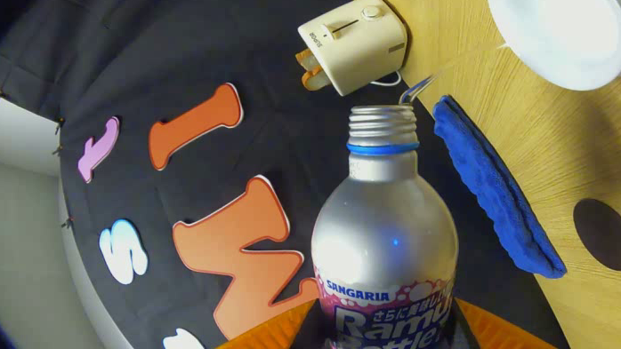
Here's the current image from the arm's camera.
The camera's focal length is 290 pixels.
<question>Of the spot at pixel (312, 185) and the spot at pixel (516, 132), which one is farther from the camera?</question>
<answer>It's the spot at pixel (312, 185).</answer>
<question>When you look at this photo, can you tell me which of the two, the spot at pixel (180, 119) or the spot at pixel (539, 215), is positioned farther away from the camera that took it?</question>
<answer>The spot at pixel (180, 119) is farther.</answer>
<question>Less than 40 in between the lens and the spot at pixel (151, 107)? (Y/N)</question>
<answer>Y</answer>
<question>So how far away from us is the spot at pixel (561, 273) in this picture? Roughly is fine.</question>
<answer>About 10 in.</answer>
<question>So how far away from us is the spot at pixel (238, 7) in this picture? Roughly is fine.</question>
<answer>Roughly 21 in.</answer>
